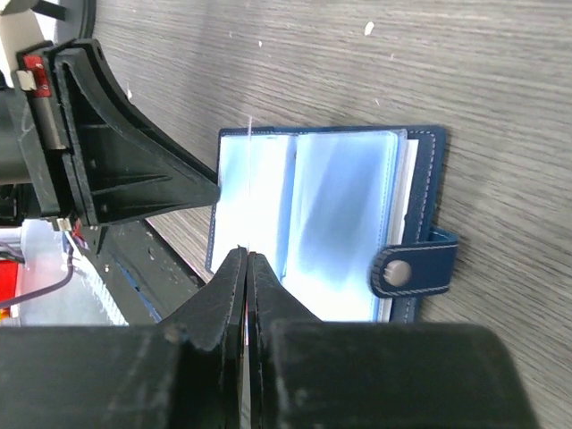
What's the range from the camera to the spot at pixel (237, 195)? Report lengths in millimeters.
245 millimeters

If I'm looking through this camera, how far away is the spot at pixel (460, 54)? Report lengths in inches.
6.4 inches

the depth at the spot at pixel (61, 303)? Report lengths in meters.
0.527 meters

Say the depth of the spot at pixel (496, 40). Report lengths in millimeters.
154 millimeters

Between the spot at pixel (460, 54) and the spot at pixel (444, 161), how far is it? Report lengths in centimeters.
4.4 centimeters

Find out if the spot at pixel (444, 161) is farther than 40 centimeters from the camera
no

